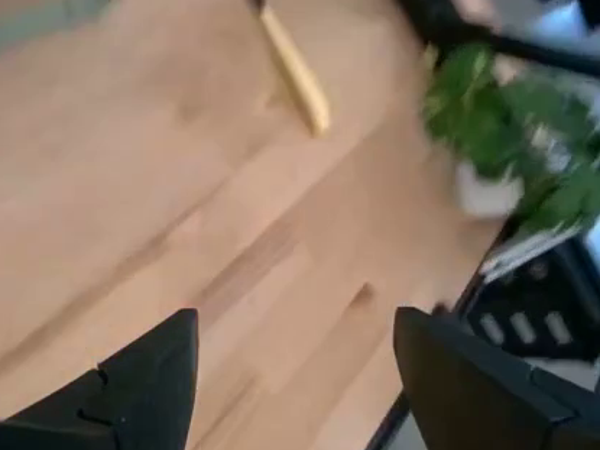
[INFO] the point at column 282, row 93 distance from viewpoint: 383 millimetres.
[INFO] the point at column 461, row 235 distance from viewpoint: 496 millimetres.
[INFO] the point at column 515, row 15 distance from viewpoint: 657 millimetres.
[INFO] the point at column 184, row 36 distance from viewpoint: 336 millimetres.
